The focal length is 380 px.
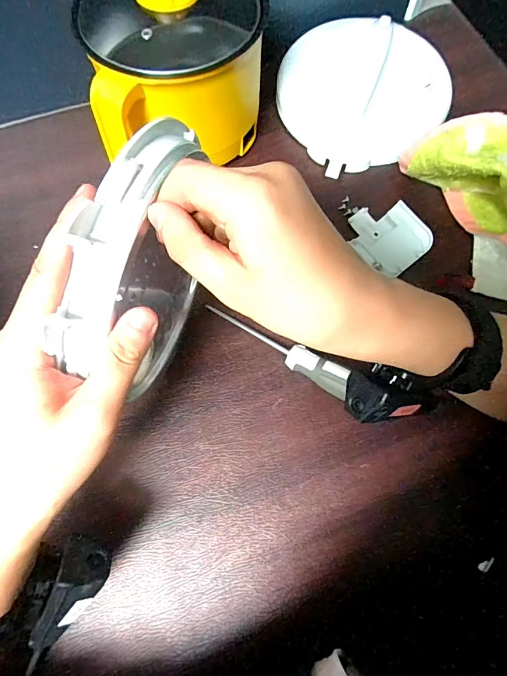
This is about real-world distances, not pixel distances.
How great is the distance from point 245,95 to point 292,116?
7.8 centimetres

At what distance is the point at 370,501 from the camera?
321 mm

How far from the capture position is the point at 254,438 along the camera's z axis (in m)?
0.34

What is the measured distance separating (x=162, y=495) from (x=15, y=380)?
198 mm

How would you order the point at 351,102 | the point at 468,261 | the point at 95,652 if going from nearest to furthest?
1. the point at 95,652
2. the point at 468,261
3. the point at 351,102

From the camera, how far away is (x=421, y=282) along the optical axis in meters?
0.38

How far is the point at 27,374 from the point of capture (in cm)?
16.7

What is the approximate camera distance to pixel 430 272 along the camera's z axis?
0.38m

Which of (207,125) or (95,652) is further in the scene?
(207,125)

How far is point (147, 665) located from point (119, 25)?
550mm

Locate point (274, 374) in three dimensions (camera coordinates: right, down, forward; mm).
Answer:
(20, 35, 361)

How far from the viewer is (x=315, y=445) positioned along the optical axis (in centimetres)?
33.9

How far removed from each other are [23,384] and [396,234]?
0.36 m

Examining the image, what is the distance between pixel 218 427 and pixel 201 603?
0.14m

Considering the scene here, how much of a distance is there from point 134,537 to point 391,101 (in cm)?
52.0

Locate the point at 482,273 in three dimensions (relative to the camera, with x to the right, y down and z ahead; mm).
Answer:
(237, -66, 394)

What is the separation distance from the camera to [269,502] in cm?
32.3

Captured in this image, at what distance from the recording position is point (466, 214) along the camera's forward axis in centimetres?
41.2

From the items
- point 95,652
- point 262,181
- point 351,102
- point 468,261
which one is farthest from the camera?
point 351,102

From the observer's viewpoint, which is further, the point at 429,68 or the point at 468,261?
the point at 429,68

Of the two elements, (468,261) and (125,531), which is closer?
(125,531)

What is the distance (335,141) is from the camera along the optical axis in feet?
1.45

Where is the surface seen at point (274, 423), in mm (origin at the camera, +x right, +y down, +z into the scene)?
(19, 77, 346)
